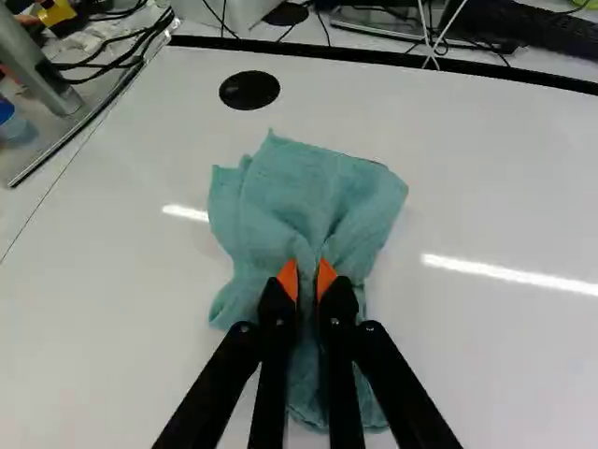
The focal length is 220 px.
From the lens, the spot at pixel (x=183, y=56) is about 36.6 cm away.
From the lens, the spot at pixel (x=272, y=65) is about 35.2 cm away.
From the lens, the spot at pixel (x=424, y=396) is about 8.9 cm away.
